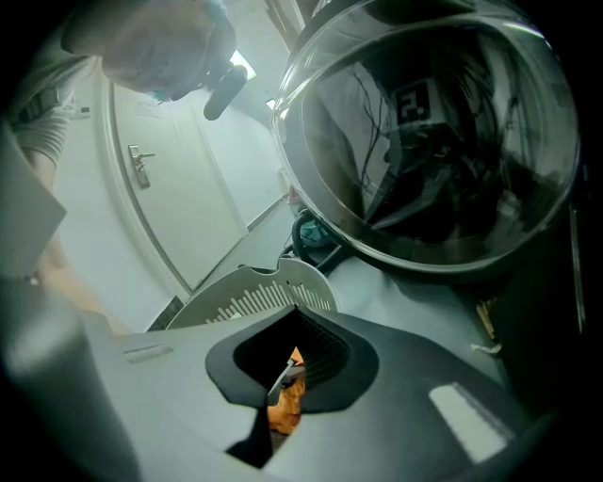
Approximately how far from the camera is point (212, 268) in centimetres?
109.6

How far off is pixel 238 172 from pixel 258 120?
2.302 meters

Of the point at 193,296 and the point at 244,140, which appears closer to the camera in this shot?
the point at 193,296

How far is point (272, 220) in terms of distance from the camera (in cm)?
191.0

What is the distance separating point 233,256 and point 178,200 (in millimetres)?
663

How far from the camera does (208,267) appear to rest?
106.3 centimetres

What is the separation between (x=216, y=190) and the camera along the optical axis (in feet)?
4.339

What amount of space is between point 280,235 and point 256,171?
5.394 feet

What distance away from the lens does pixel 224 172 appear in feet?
4.995

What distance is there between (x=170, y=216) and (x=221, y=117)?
5.989 feet

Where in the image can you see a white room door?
(141, 164)

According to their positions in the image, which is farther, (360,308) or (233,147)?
(233,147)

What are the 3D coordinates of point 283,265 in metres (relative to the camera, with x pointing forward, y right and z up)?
(0.309, -0.039, -0.063)

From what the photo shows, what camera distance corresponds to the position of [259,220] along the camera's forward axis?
205.3 centimetres

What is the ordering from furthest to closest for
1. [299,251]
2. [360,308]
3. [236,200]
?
[236,200] → [299,251] → [360,308]

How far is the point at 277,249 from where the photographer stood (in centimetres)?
106.4

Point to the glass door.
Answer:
[434, 141]

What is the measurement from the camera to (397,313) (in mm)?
373

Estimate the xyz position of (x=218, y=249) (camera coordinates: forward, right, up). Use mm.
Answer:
(1211, -770, -106)
